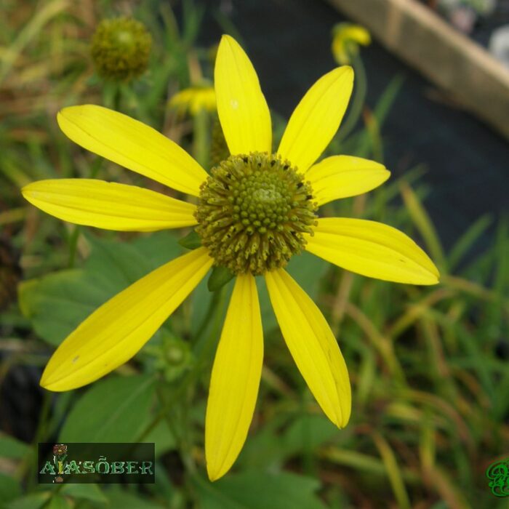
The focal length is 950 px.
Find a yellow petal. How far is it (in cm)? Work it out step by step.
Pixel: (234, 379)
Edge pixels: (218, 478), (250, 274)
Apparent size = √((250 − 218)² + (478 − 274)²) = 206 px
Real size ≈ 3.2 cm
Depth = focal length × real size / apparent size = 950 × 3.2 / 206 = 14.8 cm
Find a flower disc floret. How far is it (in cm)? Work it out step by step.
Pixel: (254, 213)
Edge pixels: (230, 268), (279, 158)
Apparent size = √((279 − 230)² + (268 − 158)²) = 120 px
Real size ≈ 2.0 cm
Depth = focal length × real size / apparent size = 950 × 2.0 / 120 = 15.8 cm
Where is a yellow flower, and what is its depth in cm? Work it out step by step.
Pixel: (237, 235)
Edge pixels: (208, 472), (339, 68)
Apparent size = √((339 − 208)² + (472 − 68)²) = 425 px
Real size ≈ 7.0 cm
Depth = focal length × real size / apparent size = 950 × 7.0 / 425 = 15.6 cm
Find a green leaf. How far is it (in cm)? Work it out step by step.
Pixel: (90, 283)
Edge pixels: (29, 318), (173, 236)
Apparent size = √((173 − 29)² + (318 − 236)²) = 166 px
Real size ≈ 3.2 cm
Depth = focal length × real size / apparent size = 950 × 3.2 / 166 = 18.3 cm
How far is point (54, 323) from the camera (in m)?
0.184
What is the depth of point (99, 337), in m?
0.146
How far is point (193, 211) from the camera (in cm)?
15.9
